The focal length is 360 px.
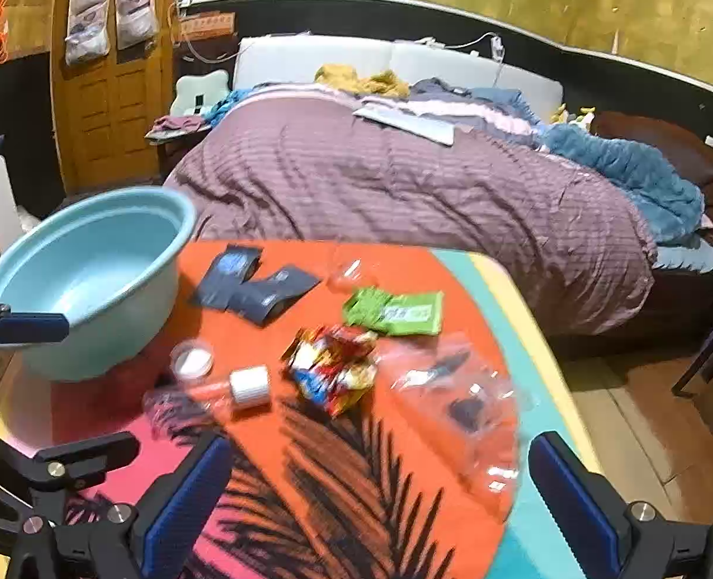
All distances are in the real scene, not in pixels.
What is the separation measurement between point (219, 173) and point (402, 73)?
1.719 m

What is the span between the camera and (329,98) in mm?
831

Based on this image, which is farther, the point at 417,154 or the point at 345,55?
the point at 345,55

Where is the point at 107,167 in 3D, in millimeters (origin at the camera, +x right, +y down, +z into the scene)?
(-1783, -923, 2031)

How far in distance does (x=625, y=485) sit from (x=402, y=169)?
1.010m

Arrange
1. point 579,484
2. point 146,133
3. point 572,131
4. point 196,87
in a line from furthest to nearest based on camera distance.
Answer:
1. point 146,133
2. point 196,87
3. point 572,131
4. point 579,484

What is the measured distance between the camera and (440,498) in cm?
21.7

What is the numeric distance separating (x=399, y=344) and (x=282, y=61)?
2.042 meters

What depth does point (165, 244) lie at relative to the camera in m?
0.372

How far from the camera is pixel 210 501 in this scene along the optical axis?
0.284 feet

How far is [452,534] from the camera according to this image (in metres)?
0.194

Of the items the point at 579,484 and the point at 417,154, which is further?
the point at 417,154

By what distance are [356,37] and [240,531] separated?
241.9 centimetres

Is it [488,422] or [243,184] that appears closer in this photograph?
[488,422]

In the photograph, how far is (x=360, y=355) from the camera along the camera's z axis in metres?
0.276

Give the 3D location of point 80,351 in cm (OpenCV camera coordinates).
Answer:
(-23.1, 4.3, 23.3)

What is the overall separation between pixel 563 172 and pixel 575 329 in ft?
1.402

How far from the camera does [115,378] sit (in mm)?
274

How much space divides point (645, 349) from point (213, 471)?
1.626m

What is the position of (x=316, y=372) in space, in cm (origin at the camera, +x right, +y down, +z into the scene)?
(-3.1, 6.2, 26.8)

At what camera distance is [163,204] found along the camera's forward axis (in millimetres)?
367

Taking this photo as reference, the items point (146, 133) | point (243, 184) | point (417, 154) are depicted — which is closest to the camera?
point (243, 184)

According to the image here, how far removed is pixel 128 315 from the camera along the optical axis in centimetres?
25.9
